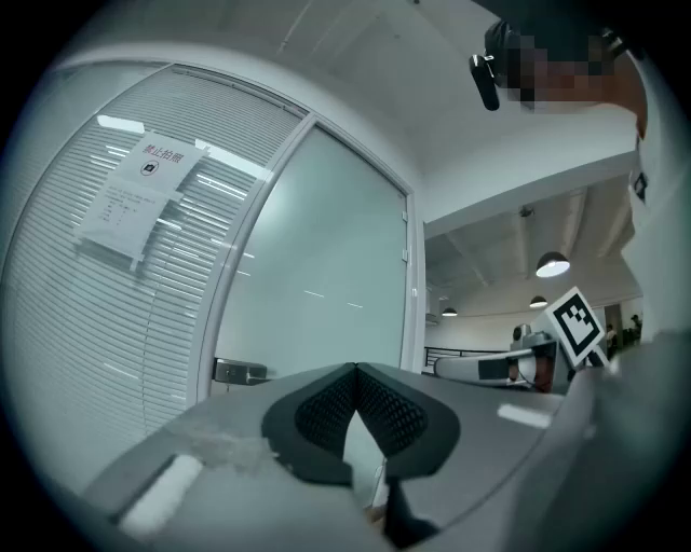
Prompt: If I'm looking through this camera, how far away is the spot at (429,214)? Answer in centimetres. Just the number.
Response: 119.7

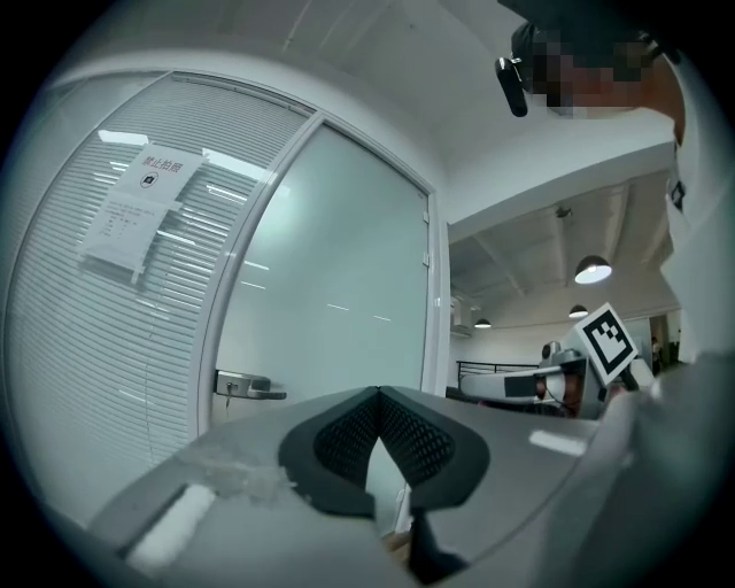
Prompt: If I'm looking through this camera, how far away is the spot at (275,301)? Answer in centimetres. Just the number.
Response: 52.7

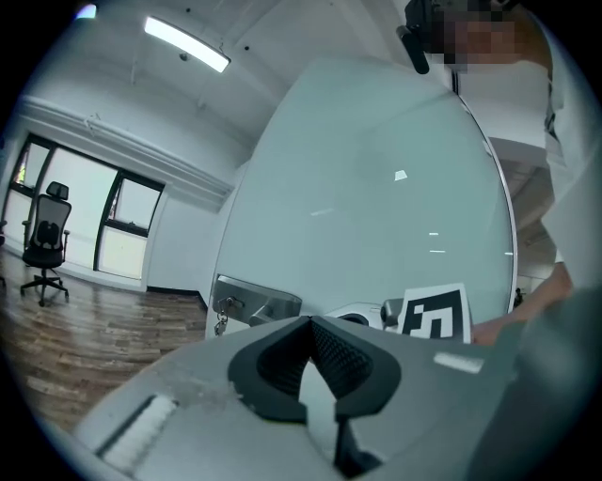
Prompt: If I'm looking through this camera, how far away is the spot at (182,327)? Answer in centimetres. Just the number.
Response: 117.0

